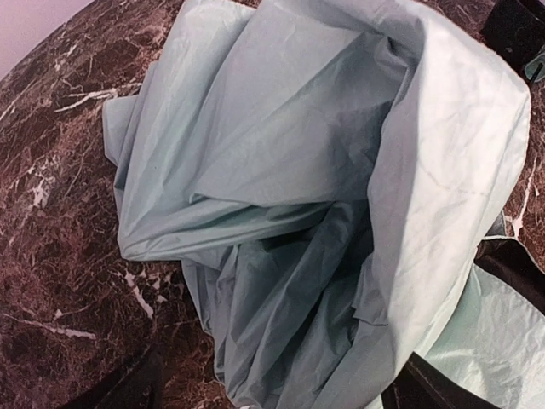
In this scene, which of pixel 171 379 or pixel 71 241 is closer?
pixel 171 379

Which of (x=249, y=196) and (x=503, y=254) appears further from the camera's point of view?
(x=503, y=254)

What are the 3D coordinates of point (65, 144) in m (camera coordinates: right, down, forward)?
(-0.193, -0.059, 0.233)

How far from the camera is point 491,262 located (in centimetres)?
19.4

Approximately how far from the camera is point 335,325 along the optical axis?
13.2 centimetres

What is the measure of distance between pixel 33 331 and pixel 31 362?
30mm

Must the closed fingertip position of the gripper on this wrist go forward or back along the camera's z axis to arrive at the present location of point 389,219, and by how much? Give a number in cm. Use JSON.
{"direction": "back", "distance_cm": 2.3}

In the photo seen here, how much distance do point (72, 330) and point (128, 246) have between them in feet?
0.462

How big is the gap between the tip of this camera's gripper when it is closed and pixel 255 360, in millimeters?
31

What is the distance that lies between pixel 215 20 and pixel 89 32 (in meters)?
0.289

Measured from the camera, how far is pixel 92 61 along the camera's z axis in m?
0.264

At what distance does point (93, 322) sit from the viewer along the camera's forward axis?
18.8 centimetres

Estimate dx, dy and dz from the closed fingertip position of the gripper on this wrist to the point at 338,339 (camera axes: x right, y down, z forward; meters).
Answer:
(0.032, 0.010, 0.034)

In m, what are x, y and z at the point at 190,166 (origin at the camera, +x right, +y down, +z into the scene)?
(-0.032, -0.017, 0.122)

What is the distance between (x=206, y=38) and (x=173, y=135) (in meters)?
0.049

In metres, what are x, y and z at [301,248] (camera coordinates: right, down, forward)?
(0.018, 0.021, 0.143)

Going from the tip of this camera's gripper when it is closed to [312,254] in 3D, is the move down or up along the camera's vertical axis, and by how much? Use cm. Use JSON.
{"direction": "up", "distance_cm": 3.2}

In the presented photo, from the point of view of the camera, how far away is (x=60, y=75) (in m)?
0.262

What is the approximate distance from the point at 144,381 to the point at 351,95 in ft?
0.399

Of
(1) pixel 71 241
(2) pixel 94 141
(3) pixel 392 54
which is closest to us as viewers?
(3) pixel 392 54

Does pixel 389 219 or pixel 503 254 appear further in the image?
pixel 503 254

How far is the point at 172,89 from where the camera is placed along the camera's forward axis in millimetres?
119

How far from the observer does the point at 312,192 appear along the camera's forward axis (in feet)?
0.368

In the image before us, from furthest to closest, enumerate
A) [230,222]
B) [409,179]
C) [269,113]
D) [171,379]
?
1. [171,379]
2. [230,222]
3. [269,113]
4. [409,179]

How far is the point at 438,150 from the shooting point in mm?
60

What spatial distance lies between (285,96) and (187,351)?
0.175 meters

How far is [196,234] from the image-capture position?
0.124m
